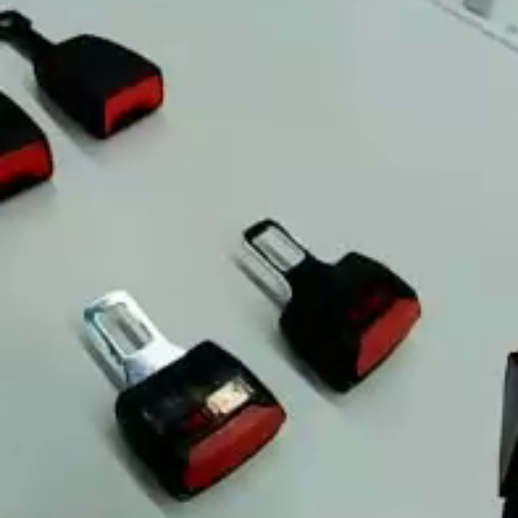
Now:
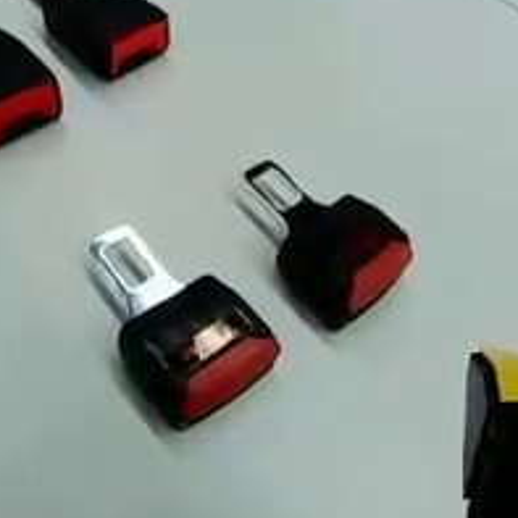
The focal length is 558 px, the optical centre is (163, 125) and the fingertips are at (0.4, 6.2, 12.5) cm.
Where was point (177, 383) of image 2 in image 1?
[179, 453]
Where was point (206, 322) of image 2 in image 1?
[207, 389]
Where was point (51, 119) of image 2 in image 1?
[41, 179]
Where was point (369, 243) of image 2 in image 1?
[376, 301]
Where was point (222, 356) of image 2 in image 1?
[224, 425]
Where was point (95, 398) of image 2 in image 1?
[93, 468]
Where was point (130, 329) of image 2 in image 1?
[127, 398]
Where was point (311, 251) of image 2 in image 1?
[316, 311]
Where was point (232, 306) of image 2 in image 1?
[234, 372]
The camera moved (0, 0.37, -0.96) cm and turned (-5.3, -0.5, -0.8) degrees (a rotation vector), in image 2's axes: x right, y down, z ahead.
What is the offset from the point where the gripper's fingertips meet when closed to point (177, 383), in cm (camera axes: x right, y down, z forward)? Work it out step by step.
Same point in image 1: (179, 453)
Lens distortion: too large to triangulate
Estimated depth ≈ 19.1 cm
Right of the camera ≈ 0.5 cm
Down from the camera ≈ 9.6 cm
From the fingertips = (right, down, depth) - fingertips = (0.5, 9.6, 19.1) - (0.4, 6.2, 12.5) = (0.1, 3.4, 6.6) cm
Would closing now pinch that exact spot? no
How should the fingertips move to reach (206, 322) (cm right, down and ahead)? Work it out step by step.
Same point in image 1: (207, 389)
Lens distortion: too large to triangulate
Estimated depth ≈ 20.7 cm
Right of the camera ≈ 1.6 cm
Down from the camera ≈ 7.6 cm
From the fingertips = (right, down, depth) - fingertips = (1.6, 7.6, 20.7) - (0.4, 6.2, 12.5) = (1.2, 1.4, 8.2) cm
Would closing now pinch that exact spot? no
